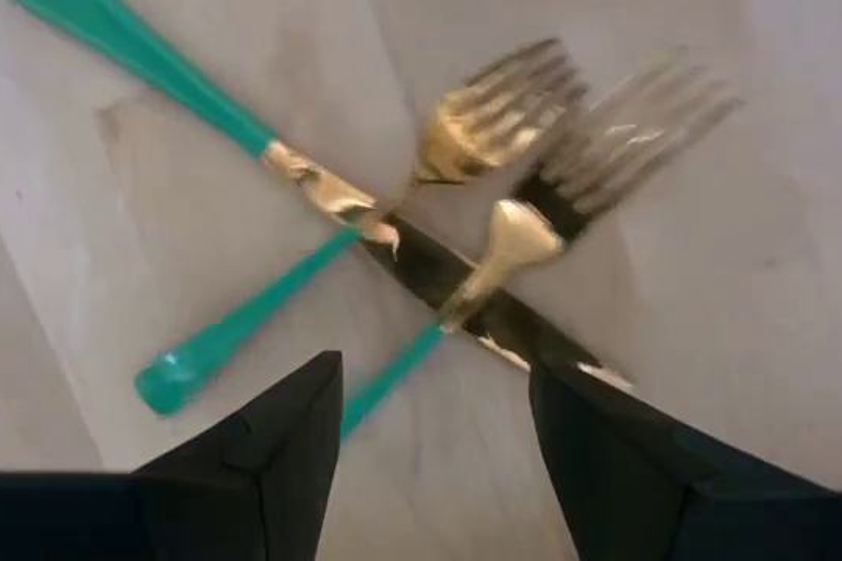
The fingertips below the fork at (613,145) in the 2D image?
Yes
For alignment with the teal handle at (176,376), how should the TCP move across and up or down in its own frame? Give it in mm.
Left: 81 millimetres; down: 30 millimetres
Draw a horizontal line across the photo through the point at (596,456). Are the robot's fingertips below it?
No
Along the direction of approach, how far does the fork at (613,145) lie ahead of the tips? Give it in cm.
About 5.4 centimetres
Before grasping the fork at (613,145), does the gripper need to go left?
No
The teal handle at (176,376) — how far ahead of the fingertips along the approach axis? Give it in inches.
About 1.9 inches
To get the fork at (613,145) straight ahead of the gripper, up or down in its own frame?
Up
